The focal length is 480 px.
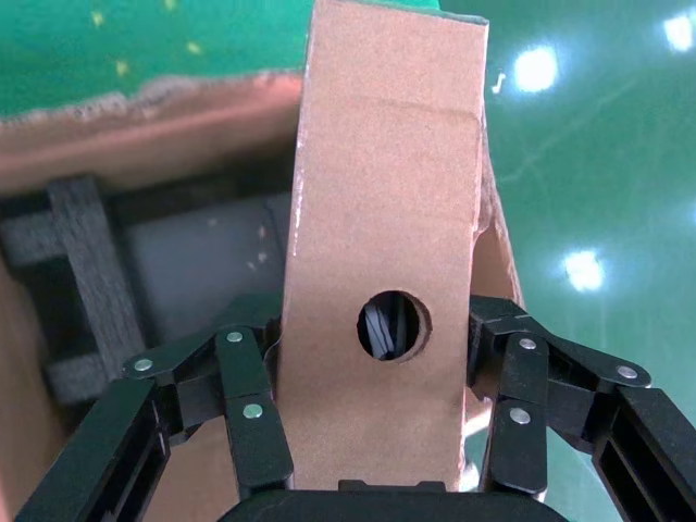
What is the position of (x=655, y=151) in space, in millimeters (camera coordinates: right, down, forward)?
(494, -176, 767)

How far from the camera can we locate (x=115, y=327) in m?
0.434

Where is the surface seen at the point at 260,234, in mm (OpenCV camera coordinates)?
(-110, -33, 594)

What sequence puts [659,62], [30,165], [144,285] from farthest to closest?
[659,62] > [144,285] > [30,165]

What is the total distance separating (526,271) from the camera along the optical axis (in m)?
0.704

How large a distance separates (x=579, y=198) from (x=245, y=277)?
512 mm

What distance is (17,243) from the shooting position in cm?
41.0

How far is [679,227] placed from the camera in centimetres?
78.7

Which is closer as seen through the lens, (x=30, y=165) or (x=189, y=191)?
(x=30, y=165)

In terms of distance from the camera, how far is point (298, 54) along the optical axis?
0.572m

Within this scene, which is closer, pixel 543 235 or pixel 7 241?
pixel 7 241

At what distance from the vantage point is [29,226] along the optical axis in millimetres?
413

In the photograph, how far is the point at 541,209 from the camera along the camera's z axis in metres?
0.707

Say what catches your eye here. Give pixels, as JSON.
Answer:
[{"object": "box", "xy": [382, 240]}]

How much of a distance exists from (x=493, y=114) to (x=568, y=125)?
0.130 meters

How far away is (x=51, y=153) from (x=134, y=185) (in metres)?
0.133

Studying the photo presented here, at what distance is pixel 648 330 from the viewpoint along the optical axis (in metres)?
0.776

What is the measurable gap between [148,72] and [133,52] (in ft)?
0.081
